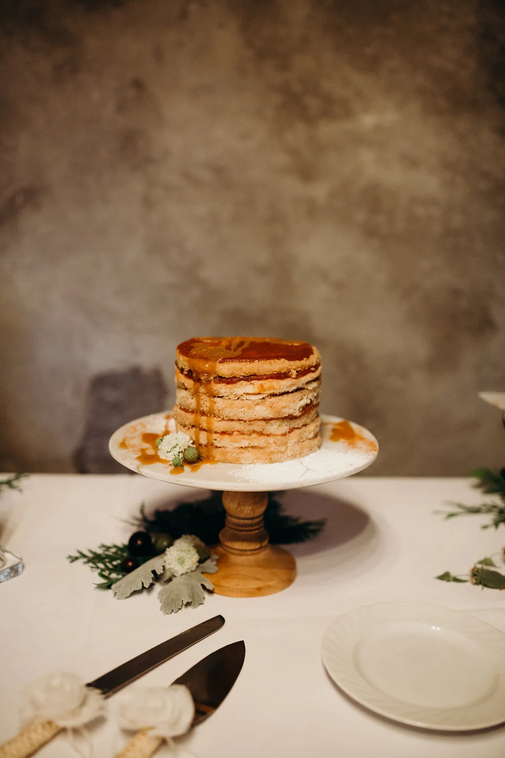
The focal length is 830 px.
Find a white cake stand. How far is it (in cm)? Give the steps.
Pixel: (247, 493)
Edge pixels: (111, 454), (366, 468)
Span in pixels = sqrt((366 - 111)^2 + (468 - 454)^2) = 255 px
Actual span ≈ 28.1 cm
Distance = focal length * actual span / span in pixels = 830 * 28.1 / 255 = 91.5 cm
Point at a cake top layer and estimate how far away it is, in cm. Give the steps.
Pixel: (244, 355)
Edge pixels: (177, 356), (318, 355)
Span in pixels = sqrt((318 - 177)^2 + (356 - 355)^2) = 141 px
Actual span ≈ 15.2 cm
Distance = focal length * actual span / span in pixels = 830 * 15.2 / 141 = 89.5 cm
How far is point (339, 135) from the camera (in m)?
1.271
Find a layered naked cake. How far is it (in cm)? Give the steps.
Pixel: (248, 398)
Edge pixels: (175, 382), (318, 415)
Span in pixels = sqrt((318 - 175)^2 + (415 - 382)^2) = 147 px
Actual span ≈ 15.5 cm
Distance = focal length * actual span / span in pixels = 830 * 15.5 / 147 = 87.5 cm
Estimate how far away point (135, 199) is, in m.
1.274
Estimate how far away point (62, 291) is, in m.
1.302
